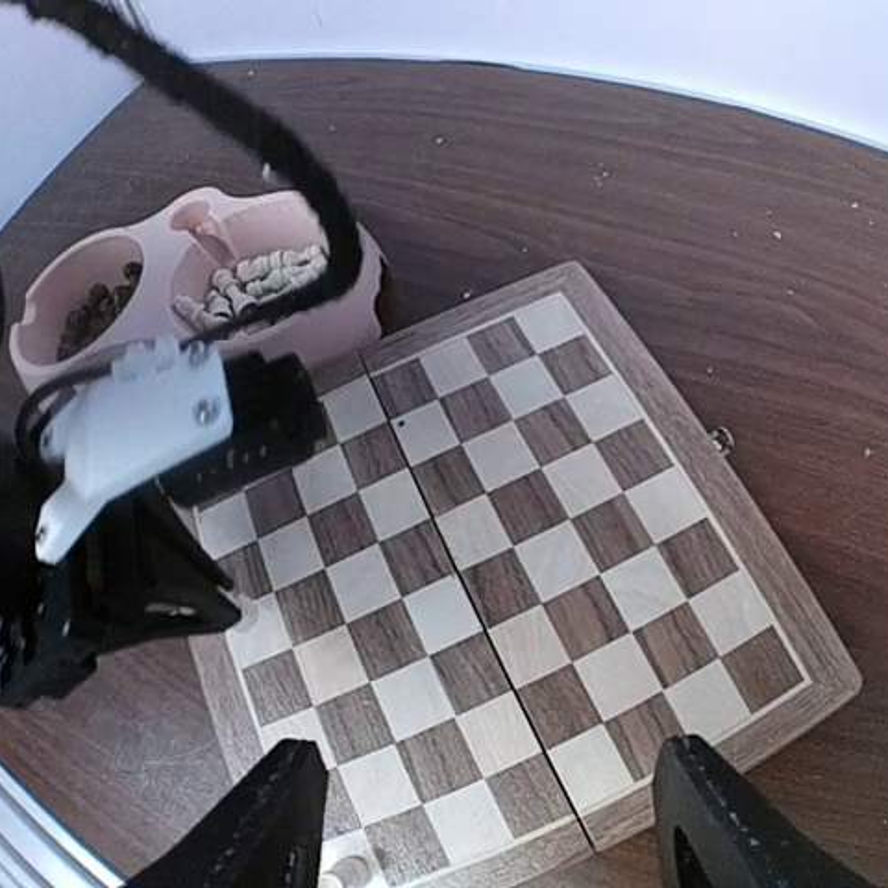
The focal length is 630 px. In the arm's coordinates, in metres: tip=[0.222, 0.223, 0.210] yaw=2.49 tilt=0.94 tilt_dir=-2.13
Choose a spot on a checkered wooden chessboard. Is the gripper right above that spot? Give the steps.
Checkered wooden chessboard: at (500, 592)
Spot straight below the gripper: (543, 767)
Offset right in the picture ≈ -0.016 m
Offset up in the picture ≈ 0.081 m
Picture right, in the arm's axes = (cos(yaw), sin(yaw)) = (cos(2.49), sin(2.49)) = (-0.795, 0.606)
Picture up, in the arm's axes = (-sin(yaw), cos(yaw)) = (-0.606, -0.795)
Move = offset right · picture right + offset up · picture up = -0.016 · (-0.795, 0.606) + 0.081 · (-0.606, -0.795) = (-0.036, -0.074) m
Target = tip + move = (0.222, 0.223) + (-0.036, -0.074) = (0.186, 0.149) m
Length of the move = √((-0.036)² + (-0.074)²) = 0.082 m
Lined up (within 0.02 m)? 0.082 ≥ 0.02, so no
